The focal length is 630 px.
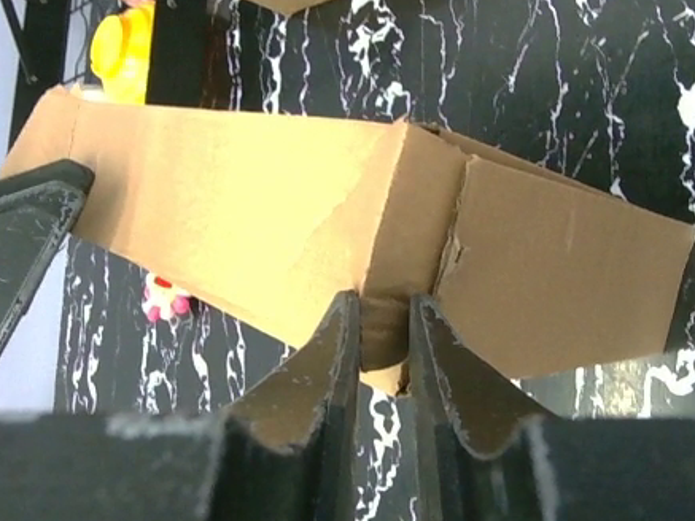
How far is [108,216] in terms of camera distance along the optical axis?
10.37 inches

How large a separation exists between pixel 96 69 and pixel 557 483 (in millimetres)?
614

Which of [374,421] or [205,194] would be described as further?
[374,421]

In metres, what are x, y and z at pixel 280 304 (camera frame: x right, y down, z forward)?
(-0.018, 0.012, 0.177)

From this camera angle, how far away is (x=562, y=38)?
0.318 metres

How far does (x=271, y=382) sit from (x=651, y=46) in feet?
0.902

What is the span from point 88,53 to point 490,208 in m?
0.712

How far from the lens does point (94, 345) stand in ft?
2.345

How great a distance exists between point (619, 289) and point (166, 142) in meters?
0.180

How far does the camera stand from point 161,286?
1.855 feet

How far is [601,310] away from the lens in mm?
225

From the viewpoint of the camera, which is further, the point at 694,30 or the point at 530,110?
the point at 530,110

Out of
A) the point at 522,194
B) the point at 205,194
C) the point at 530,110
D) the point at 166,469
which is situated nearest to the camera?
the point at 166,469

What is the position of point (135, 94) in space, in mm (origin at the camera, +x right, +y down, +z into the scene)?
(-186, -147, 556)

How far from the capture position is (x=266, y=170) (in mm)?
189

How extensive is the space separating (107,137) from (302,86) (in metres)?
0.226

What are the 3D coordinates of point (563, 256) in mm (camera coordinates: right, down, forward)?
(70, -1, 196)

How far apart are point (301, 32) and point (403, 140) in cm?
37.0

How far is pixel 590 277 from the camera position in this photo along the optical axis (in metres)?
0.212

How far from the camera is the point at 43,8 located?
2.382ft

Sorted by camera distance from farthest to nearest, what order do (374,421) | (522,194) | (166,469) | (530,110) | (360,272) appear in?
(374,421)
(530,110)
(522,194)
(360,272)
(166,469)

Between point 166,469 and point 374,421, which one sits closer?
point 166,469

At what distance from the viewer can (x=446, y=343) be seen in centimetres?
10.7
